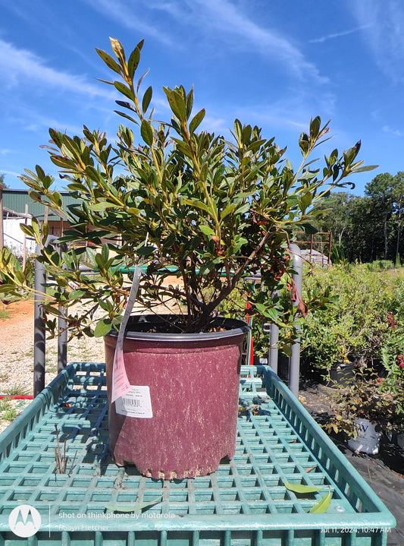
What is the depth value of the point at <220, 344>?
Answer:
39.1 in
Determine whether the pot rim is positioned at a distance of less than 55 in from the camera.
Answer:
Yes
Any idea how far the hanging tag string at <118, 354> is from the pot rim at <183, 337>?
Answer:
4.5 in
